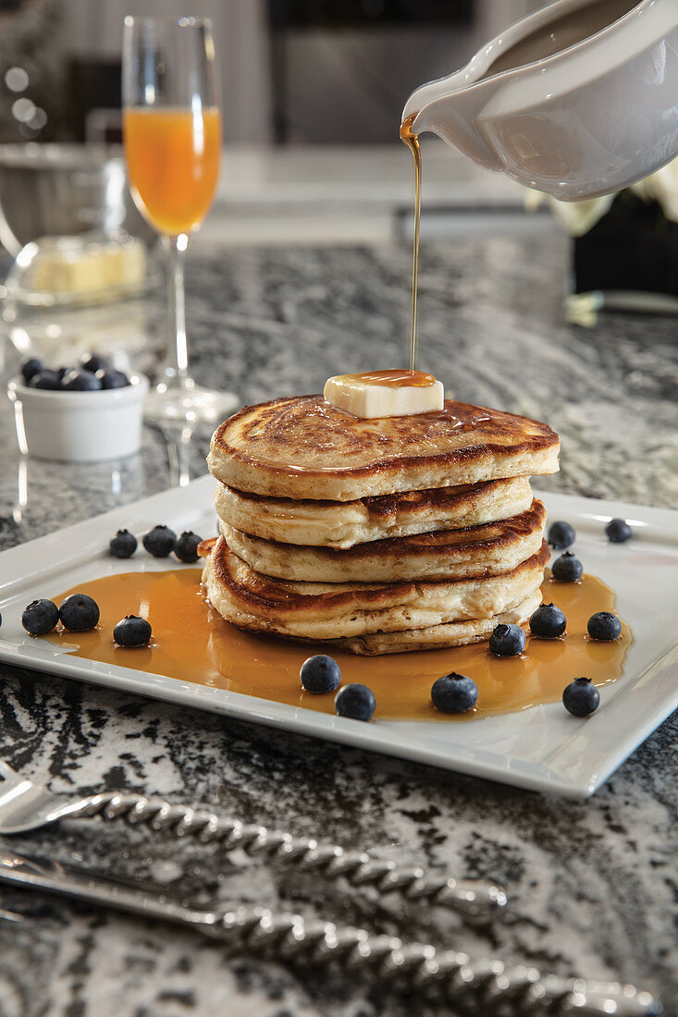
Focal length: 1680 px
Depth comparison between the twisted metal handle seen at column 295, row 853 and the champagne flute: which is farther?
champagne flute
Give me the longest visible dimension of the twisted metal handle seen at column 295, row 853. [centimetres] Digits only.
11.4
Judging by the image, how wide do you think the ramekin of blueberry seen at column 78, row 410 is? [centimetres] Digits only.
5.7
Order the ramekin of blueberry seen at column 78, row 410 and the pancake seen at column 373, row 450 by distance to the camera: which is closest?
pancake
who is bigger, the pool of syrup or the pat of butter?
pool of syrup
